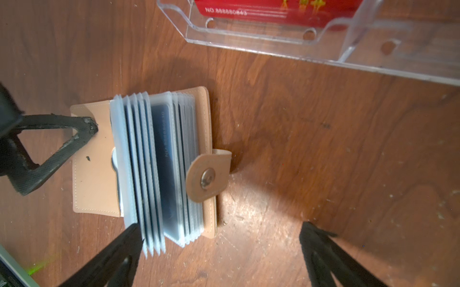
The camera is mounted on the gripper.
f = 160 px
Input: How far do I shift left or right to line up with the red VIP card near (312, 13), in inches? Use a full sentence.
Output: Relative to the jaws, the side-to-side position of the red VIP card near (312, 13) is 1.7 in to the right.
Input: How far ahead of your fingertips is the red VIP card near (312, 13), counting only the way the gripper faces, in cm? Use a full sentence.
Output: Along the gripper's pointing direction, the red VIP card near (312, 13) lies ahead of the fingertips by 3.5 cm.
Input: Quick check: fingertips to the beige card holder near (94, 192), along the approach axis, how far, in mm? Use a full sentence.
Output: Along the tool axis, the beige card holder near (94, 192) sits beyond the tool tip by 68 mm.
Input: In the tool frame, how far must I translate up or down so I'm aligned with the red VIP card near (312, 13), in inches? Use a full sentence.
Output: The up/down offset of the red VIP card near (312, 13) from the tool axis, in gripper coordinates, is 4.1 in up.
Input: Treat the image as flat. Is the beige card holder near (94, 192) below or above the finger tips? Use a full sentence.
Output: In the image, the beige card holder near (94, 192) is above the finger tips.
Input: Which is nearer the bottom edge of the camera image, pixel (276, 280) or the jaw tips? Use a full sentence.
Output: Pixel (276, 280) is nearer the bottom of the camera image than the jaw tips.
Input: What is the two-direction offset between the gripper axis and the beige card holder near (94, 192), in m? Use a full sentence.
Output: To line the gripper up with the beige card holder near (94, 192) in its own frame, it should move 0.138 m to the left and 0.036 m down.
